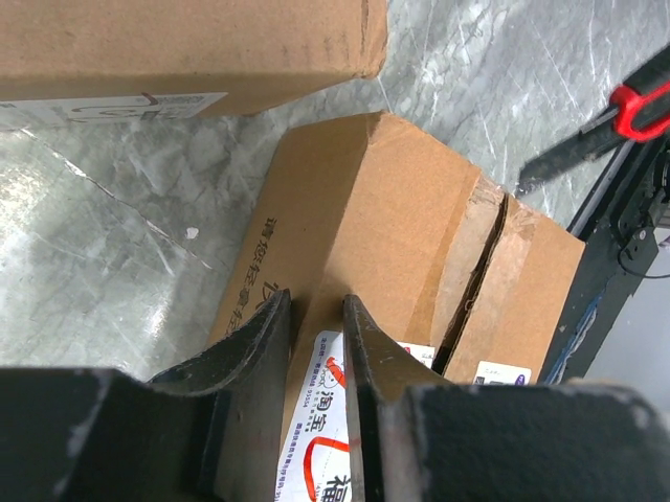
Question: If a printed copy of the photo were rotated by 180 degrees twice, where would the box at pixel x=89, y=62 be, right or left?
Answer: left

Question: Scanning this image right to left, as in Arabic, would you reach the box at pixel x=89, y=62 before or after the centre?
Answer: after

